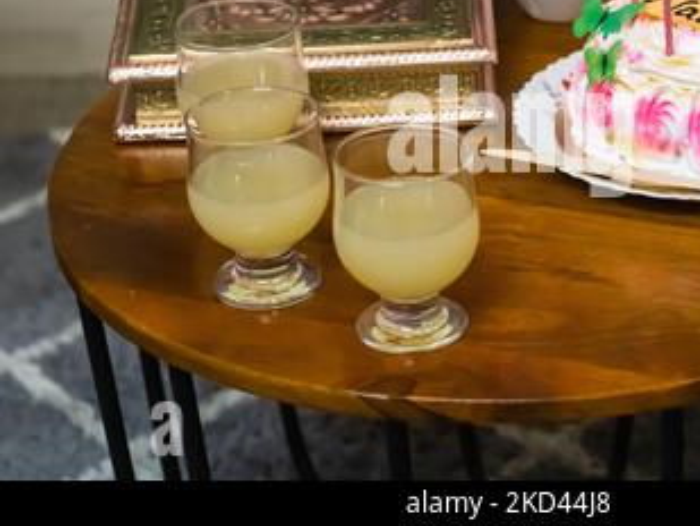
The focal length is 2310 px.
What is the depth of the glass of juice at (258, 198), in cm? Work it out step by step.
Edge pixels: (258, 86), (258, 310)
Physical span: about 12.2 cm
Span in the image = 310 - 86 = 224 px
Depth = focal length * physical span / span in the image = 2310 * 12.2 / 224 = 125.8 cm
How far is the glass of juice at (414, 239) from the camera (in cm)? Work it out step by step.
Edge pixels: (405, 126), (405, 353)
Physical span: about 12.0 cm
Span in the image = 353 - 126 = 227 px
Depth = focal length * physical span / span in the image = 2310 * 12.0 / 227 = 122.1 cm
